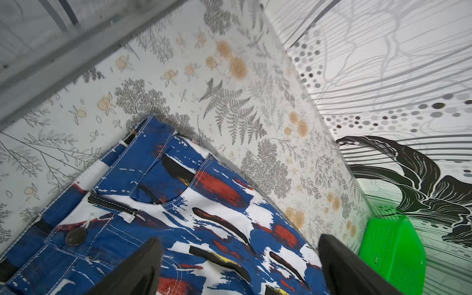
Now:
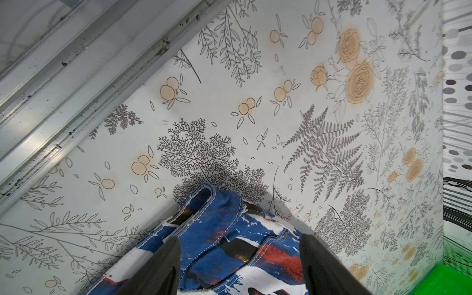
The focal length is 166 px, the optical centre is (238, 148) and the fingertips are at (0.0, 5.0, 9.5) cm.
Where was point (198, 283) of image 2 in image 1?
[148, 196]
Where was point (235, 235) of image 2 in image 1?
[173, 153]
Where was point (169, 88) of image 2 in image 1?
[121, 61]
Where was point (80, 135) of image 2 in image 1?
[66, 81]
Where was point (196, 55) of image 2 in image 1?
[136, 46]
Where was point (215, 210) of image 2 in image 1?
[154, 129]
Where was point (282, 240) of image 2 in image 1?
[209, 162]
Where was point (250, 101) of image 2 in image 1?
[171, 72]
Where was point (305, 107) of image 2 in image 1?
[207, 78]
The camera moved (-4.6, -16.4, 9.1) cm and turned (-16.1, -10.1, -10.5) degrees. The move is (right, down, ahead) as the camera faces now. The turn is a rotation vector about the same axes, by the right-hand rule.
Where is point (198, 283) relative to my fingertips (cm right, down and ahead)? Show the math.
Same point in image 1: (148, 196)
Lens distortion: small
Without the rotation = (148, 196) rotated by (16.1, 10.1, 10.5) degrees = (182, 134)
Disparity in y = 134 - 283 = -149 px
Pixels from centre = 134 - 148 = -14 px
Depth = (focal length × move down - pixels from centre × move ahead) / disparity = (166 × (-16.4) - (-14) × 9.1) / (-149) = (-2722.4 - (-127.4)) / (-149) = -2595 / (-149) = 17.4 cm
Right of the camera ≈ -4.2 cm
Down from the camera ≈ 13.3 cm
From the fingertips = (right, down, depth) - fingertips = (-4.2, 13.3, 17.4) - (0.0, 5.0, 9.5) = (-4.2, 8.3, 7.9) cm
Between the fingers? no
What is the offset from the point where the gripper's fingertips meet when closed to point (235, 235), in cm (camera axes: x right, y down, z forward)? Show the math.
Same point in image 1: (173, 153)
Lens distortion: small
Without the rotation = (173, 153) rotated by (16.1, 10.1, 10.5) degrees = (207, 97)
Disparity in y = 97 - 235 = -138 px
Pixels from centre = 97 - 148 = -51 px
Depth = (focal length × move down - pixels from centre × move ahead) / disparity = (166 × (-16.4) - (-51) × 9.1) / (-138) = (-2722.4 - (-464.1)) / (-138) = -2258.3 / (-138) = 16.4 cm
Right of the camera ≈ -0.2 cm
Down from the camera ≈ 8.1 cm
From the fingertips = (right, down, depth) - fingertips = (-0.2, 8.1, 16.4) - (0.0, 5.0, 9.5) = (-0.2, 3.1, 6.9) cm
Between the fingers? no
